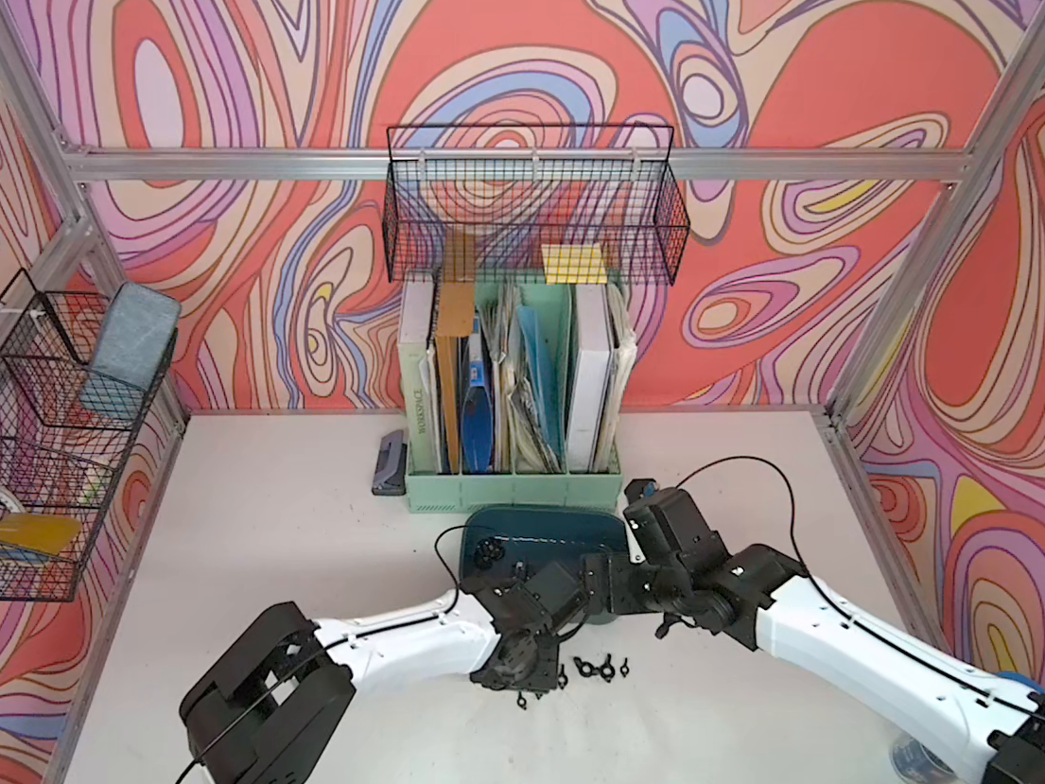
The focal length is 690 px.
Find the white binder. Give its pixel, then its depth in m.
(590, 343), 0.938 m
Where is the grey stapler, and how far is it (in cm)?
(390, 478), 108.4 cm
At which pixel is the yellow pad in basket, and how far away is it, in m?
(36, 532), 0.682 m
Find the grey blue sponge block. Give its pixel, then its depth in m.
(136, 335), 0.822 m
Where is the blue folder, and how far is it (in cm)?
(478, 423), 102.3 cm
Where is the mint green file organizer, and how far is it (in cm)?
(520, 414), 96.5 cm
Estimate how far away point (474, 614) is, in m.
0.62
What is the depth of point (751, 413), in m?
1.27
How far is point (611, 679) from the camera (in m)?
0.92
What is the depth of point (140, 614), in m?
0.99
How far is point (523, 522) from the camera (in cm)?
106.0
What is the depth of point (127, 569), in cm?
108.3
